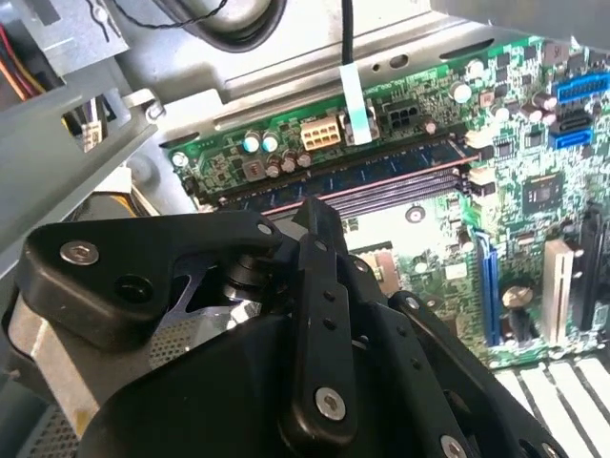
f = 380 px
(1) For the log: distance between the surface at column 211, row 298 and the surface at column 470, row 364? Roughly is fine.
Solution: Around 7 centimeters, point to point.
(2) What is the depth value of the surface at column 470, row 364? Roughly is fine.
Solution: 10 centimeters or so.
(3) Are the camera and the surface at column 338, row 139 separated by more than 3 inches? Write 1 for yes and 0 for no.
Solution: 1
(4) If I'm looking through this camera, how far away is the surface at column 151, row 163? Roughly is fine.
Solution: 22 centimeters from the camera.
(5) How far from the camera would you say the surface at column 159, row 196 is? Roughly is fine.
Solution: The depth is 23 centimeters.
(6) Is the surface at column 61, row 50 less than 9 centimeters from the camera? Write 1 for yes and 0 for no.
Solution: 0
